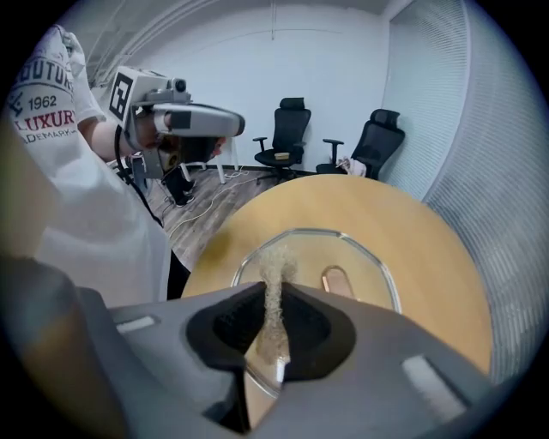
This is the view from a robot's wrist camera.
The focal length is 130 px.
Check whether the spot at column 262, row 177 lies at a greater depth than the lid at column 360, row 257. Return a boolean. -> True
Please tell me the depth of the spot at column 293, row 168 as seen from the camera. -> 208.0 centimeters.
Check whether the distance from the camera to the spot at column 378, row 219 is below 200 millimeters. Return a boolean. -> False
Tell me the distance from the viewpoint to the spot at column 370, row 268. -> 22.9 centimeters.
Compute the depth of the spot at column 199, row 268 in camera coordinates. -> 22.6 centimeters.
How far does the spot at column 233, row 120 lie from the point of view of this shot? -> 11.4 centimeters.
